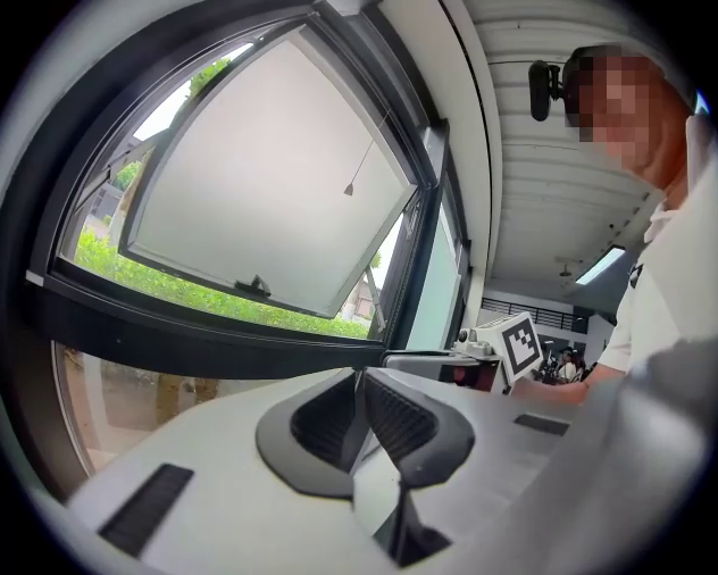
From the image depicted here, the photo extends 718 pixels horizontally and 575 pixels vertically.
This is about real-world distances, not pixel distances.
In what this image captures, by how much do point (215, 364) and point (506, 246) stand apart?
3405mm

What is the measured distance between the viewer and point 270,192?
1.426 ft

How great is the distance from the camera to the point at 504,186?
4.491ft

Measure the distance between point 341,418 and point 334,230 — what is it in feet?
2.08

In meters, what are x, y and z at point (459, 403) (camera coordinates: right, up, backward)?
(0.040, -0.046, -0.054)

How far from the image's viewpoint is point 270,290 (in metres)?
0.56

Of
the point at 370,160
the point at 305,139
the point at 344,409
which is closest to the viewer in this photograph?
the point at 344,409

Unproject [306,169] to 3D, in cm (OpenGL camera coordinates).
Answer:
(-16.4, 36.8, -46.2)

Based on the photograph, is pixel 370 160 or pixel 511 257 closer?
pixel 370 160

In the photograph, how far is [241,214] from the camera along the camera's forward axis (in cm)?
41.0

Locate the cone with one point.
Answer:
(350, 189)

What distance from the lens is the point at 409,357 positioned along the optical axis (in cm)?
18.0

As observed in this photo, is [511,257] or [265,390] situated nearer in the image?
[265,390]

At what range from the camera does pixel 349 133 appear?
47.1 centimetres

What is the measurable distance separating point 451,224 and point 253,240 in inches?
74.46

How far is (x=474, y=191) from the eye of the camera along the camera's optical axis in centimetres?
137.2

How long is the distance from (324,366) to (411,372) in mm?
272

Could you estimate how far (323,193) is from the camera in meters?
0.54
